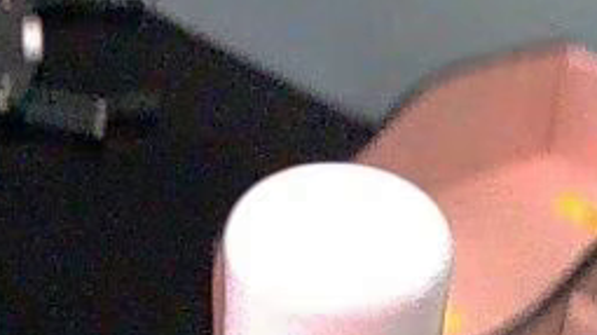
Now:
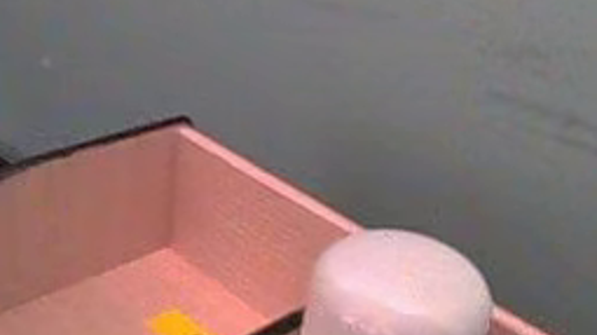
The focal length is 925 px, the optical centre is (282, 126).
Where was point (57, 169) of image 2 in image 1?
[479, 73]
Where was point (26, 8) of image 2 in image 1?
out of view
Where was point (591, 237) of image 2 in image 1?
out of view
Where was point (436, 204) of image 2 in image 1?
out of view
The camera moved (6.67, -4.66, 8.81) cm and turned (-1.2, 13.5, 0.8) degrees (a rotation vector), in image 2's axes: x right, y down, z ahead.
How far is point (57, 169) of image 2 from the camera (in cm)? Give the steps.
Same point in image 1: (479, 73)
Lens distortion: small
Corrected for the turn = (479, 73) rotated by (1.2, -13.5, -0.8) degrees = (257, 54)
Shift in x = 257 - 57 = 200 px
Pixels from centre = 257 - 282 = -25 px
Depth = (focal length * move right - pixels from centre * move ahead) / shift = (925 * 6.67 - (-25) * 8.81) / 200 = (6169.75 - (-220.25)) / 200 = 6390 / 200 = 31.9 cm
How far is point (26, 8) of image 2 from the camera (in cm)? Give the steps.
Same point in image 1: out of view, so can't triangulate
Depth by eye: about 54.7 cm
